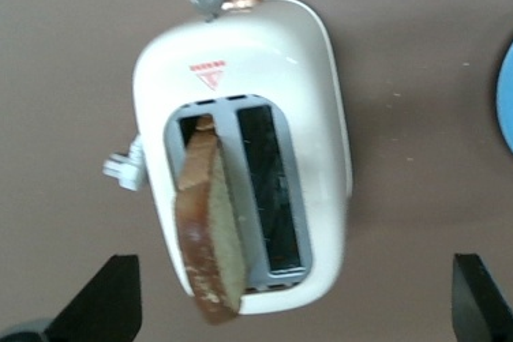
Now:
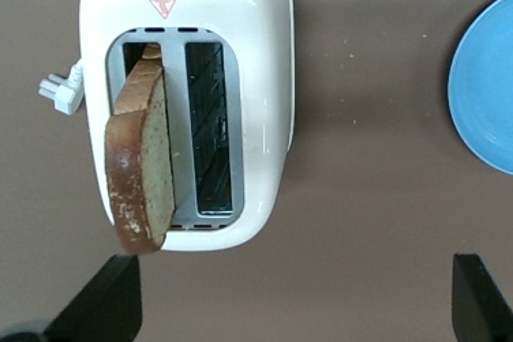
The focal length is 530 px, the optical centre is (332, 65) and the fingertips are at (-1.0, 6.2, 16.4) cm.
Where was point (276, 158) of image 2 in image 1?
[338, 209]
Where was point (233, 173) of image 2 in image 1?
[298, 229]
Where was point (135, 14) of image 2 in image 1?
[186, 89]
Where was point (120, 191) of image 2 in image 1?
[194, 264]
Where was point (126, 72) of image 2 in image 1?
[184, 147]
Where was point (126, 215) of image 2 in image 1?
[202, 287]
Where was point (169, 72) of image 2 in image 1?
[224, 140]
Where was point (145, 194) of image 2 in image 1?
[218, 263]
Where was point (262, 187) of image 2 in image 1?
[329, 239]
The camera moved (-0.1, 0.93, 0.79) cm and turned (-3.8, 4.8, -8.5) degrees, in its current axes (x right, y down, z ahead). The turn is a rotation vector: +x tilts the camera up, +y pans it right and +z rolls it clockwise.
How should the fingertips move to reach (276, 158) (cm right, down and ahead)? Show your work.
Same point in image 1: (338, 209)
Lens distortion: small
Without the rotation = (338, 209) rotated by (3.8, -4.8, 8.5) degrees = (275, 169)
Parallax in y = 169 - 158 = 11 px
Pixels from centre = 169 - 65 = 104 px
Depth = (focal length * move down - pixels from centre * move ahead) / parallax = (530 * 0.93 - 104 * 0.79) / 11 = (492.9 - 82.16) / 11 = 410.74 / 11 = 37.3 cm
Right of the camera = (x - centre x) * depth / focal length = (276 - 332) * 37.3 / 530 = -3.9 cm
Down from the camera = (y - centre y) * depth / focal length = (158 - 65) * 37.3 / 530 = 6.5 cm
From the fingertips = (right, down, depth) - fingertips = (-3.9, 6.5, 37.3) - (-1.0, 6.2, 16.4) = (-2.9, 0.3, 20.9) cm
Between the fingers? no
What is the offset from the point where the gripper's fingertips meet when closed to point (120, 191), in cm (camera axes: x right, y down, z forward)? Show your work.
Same point in image 1: (194, 264)
Lens distortion: small
Without the rotation = (194, 264) rotated by (3.8, -4.8, 8.5) degrees = (123, 204)
Parallax in y = 204 - 191 = 13 px
Pixels from centre = 204 - 65 = 139 px
Depth = (focal length * move down - pixels from centre * move ahead) / parallax = (530 * 0.93 - 139 * 0.79) / 13 = (492.9 - 109.81) / 13 = 383.09 / 13 = 29.5 cm
Right of the camera = (x - centre x) * depth / focal length = (120 - 332) * 29.5 / 530 = -11.8 cm
Down from the camera = (y - centre y) * depth / focal length = (191 - 65) * 29.5 / 530 = 7.0 cm
From the fingertips = (right, down, depth) - fingertips = (-11.8, 7.0, 29.5) - (-1.0, 6.2, 16.4) = (-10.8, 0.8, 13.1) cm
Between the fingers? no
